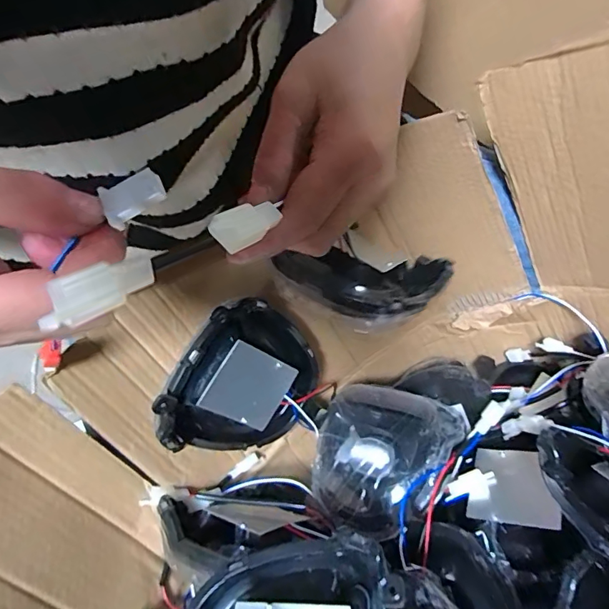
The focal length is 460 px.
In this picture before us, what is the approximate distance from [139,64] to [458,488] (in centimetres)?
37.3

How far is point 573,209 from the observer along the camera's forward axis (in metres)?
0.37

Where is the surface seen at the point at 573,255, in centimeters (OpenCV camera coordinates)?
(24.6, -4.5, 39.6)

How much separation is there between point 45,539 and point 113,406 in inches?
3.76

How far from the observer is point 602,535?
272mm

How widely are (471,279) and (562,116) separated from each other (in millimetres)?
175

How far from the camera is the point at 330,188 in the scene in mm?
182

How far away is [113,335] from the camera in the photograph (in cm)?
37.8

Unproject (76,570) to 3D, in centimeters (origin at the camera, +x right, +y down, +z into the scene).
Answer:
(-16.0, 18.8, 34.9)

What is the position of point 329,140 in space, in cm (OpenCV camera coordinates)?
(1.0, -6.4, 17.6)

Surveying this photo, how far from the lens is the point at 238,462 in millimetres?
458

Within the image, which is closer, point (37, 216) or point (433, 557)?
point (37, 216)

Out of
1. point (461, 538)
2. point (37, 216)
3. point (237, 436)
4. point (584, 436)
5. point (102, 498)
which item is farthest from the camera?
point (237, 436)

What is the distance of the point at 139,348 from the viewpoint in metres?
0.39

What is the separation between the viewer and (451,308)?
49.1 centimetres

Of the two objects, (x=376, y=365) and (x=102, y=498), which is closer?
(x=102, y=498)

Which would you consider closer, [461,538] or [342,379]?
[461,538]

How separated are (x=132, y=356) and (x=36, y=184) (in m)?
0.26

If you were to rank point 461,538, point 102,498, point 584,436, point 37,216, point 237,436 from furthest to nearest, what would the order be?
point 237,436 > point 102,498 > point 461,538 > point 584,436 > point 37,216

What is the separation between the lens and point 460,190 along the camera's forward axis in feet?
1.27

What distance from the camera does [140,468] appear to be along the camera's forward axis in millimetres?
397

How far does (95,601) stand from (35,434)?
12.6 centimetres

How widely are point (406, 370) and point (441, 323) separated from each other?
0.225 feet
